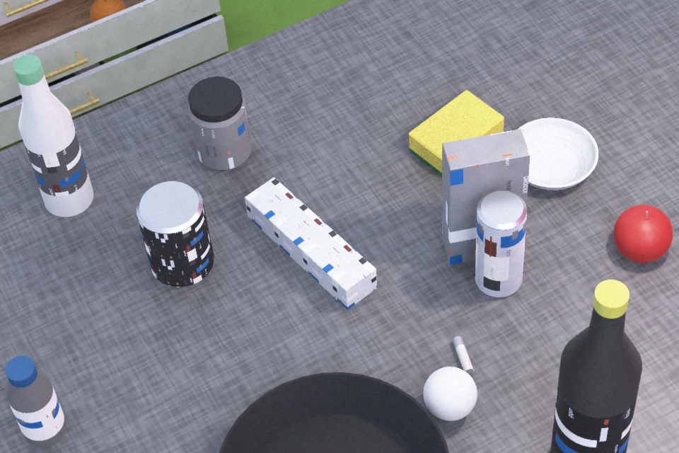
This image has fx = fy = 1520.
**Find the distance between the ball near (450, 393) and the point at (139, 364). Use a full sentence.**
The distance from the ball near (450, 393) to the point at (139, 364) is 0.35 m.

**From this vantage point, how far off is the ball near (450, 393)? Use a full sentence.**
The ball near (450, 393) appears at a camera distance of 1.57 m.

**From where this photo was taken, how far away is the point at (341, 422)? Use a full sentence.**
The depth of the point at (341, 422) is 1.61 m.

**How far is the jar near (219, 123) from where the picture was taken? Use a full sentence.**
The jar near (219, 123) appears at a camera distance of 1.77 m.

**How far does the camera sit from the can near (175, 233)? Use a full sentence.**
From the viewpoint of this photo, the can near (175, 233) is 1.65 m away.

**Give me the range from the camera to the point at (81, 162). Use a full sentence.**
The point at (81, 162) is at a depth of 1.77 m.

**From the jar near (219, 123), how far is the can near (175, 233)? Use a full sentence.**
In the real scene, the jar near (219, 123) and the can near (175, 233) are separated by 0.18 m, point to point.

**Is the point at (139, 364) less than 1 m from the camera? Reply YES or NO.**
NO

